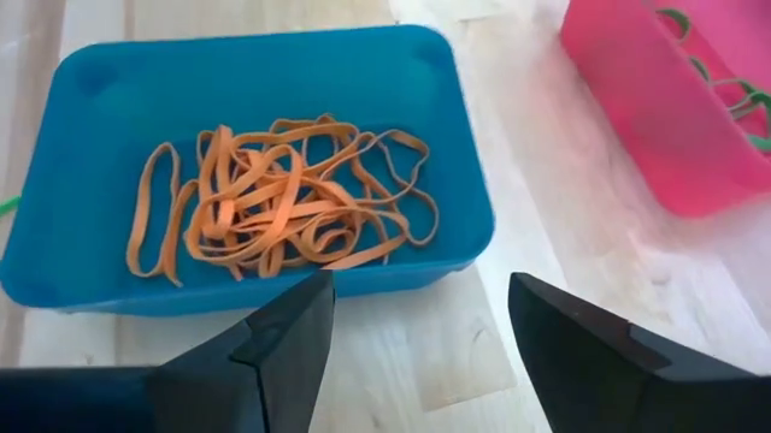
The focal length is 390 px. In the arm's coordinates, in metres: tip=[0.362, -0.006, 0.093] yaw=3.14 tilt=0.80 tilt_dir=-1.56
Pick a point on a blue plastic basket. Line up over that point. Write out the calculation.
Blue plastic basket: at (140, 92)
Going straight down, the gripper lands at: (410, 340)
Offset right in the image: about -0.142 m
Offset up in the image: about 0.120 m
Image right, in the arm's axes = (cos(yaw), sin(yaw)) = (cos(3.14), sin(3.14)) = (-1.000, 0.002)
Image up, in the arm's axes = (-sin(yaw), cos(yaw)) = (-0.002, -1.000)
Move = offset right * image right + offset up * image up = -0.142 * (-1.000, 0.002) + 0.120 * (-0.002, -1.000) = (0.142, -0.120) m
New position = tip + move = (0.362, -0.006) + (0.142, -0.120) = (0.504, -0.126) m
Length of the move = sqrt(0.142^2 + (-0.120)^2) = 0.186 m
Lined up already (within 0.02 m)? 0.186 >= 0.02, so no
